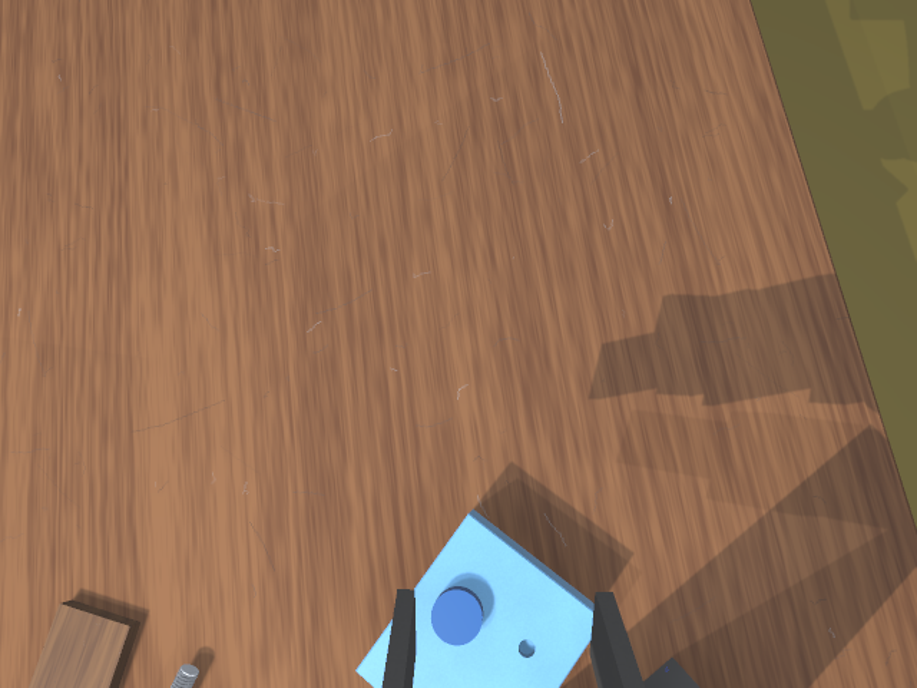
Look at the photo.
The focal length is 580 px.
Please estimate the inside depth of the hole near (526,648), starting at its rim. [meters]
0.004 metres

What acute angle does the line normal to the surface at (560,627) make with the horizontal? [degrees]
90°

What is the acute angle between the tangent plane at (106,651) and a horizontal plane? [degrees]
0°

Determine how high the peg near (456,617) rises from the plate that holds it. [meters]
0.007 metres

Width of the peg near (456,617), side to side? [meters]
0.018 metres

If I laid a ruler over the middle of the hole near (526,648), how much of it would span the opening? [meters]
0.006 metres

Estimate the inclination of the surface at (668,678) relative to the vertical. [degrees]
0°

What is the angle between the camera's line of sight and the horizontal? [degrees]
76°

